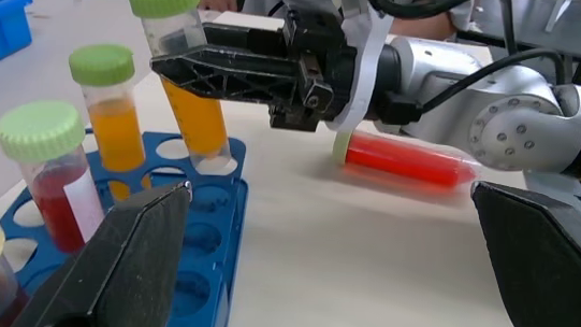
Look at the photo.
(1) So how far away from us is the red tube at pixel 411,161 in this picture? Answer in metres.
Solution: About 0.338 metres.
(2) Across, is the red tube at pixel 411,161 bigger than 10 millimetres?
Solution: Yes.
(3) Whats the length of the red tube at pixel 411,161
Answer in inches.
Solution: About 4.0 inches.
